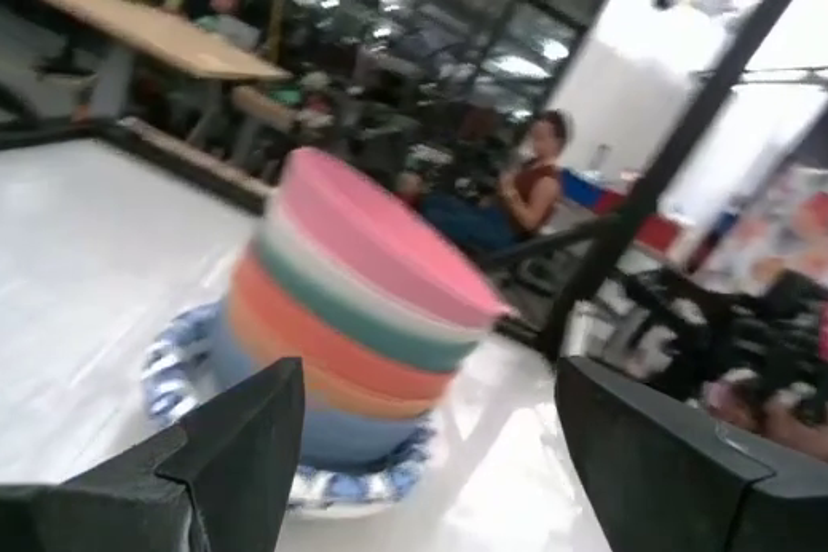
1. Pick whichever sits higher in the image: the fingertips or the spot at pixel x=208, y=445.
the fingertips
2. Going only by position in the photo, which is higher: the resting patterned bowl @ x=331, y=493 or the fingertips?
the fingertips
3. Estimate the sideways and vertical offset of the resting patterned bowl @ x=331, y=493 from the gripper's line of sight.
left 3.7 cm; down 13.2 cm
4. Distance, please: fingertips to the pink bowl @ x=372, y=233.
around 14.0 cm
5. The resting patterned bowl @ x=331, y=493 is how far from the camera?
around 26.4 cm
